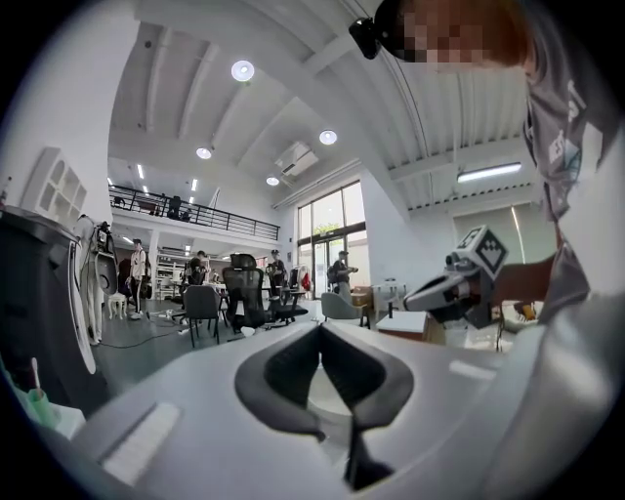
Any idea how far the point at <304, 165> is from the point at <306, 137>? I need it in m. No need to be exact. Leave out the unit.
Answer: 1.0
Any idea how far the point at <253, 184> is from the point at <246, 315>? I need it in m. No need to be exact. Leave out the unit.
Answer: 6.7
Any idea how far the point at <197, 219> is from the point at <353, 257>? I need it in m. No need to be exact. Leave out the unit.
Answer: 6.0
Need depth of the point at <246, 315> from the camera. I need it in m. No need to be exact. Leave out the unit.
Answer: 1.4
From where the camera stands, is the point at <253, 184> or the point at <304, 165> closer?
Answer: point at <304, 165>
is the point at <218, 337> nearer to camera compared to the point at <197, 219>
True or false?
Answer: True
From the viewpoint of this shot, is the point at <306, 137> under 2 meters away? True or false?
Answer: False
